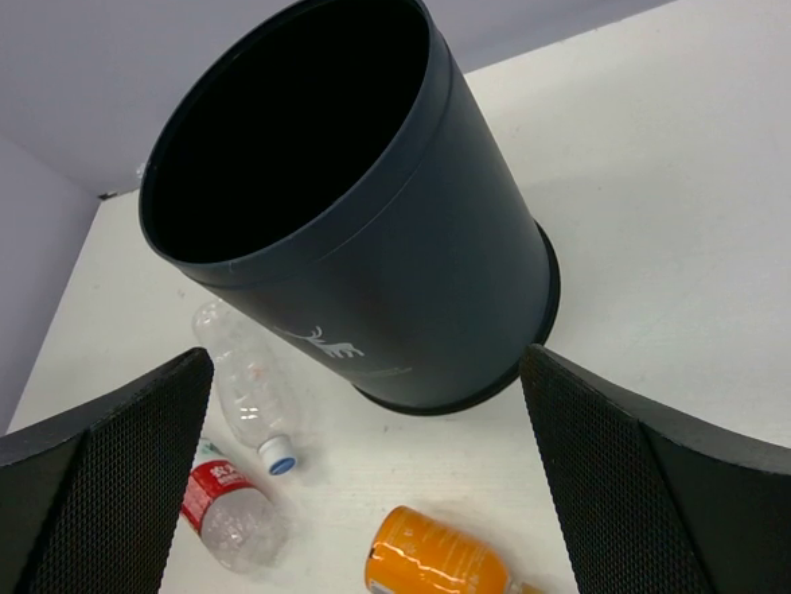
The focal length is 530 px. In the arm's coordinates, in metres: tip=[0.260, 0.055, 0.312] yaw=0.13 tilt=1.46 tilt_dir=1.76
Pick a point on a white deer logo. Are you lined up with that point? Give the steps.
White deer logo: at (338, 350)
Going straight down, the gripper lands at: (582, 504)
Gap right in the image ≈ -0.114 m
Gap up in the image ≈ 0.086 m
Image right, in the arm's axes = (cos(yaw), sin(yaw)) = (cos(0.13), sin(0.13)) = (0.992, 0.130)
Image up, in the arm's axes = (-sin(yaw), cos(yaw)) = (-0.130, 0.992)
Move = gap right × image right + gap up × image up = -0.114 × (0.992, 0.130) + 0.086 × (-0.130, 0.992) = (-0.124, 0.070) m
Goal = tip + move = (0.260, 0.055) + (-0.124, 0.070) = (0.136, 0.125) m
Distance to move = √((-0.124)² + 0.070²) = 0.142 m
Lined up (within 0.02 m)? 0.142 ≥ 0.02, so no
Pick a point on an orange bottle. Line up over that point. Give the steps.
Orange bottle: at (419, 556)
Going straight down, the gripper lands at: (582, 504)
Gap right in the image ≈ -0.101 m
Gap up in the image ≈ -0.032 m
Image right, in the arm's axes = (cos(yaw), sin(yaw)) = (cos(0.13), sin(0.13)) = (0.992, 0.130)
Image up, in the arm's axes = (-sin(yaw), cos(yaw)) = (-0.130, 0.992)
Move = gap right × image right + gap up × image up = -0.101 × (0.992, 0.130) + (-0.032) × (-0.130, 0.992) = (-0.096, -0.045) m
Goal = tip + move = (0.260, 0.055) + (-0.096, -0.045) = (0.164, 0.010) m
Distance to move = √((-0.096)² + (-0.045)²) = 0.106 m
Already lined up (within 0.02 m)? 0.106 ≥ 0.02, so no
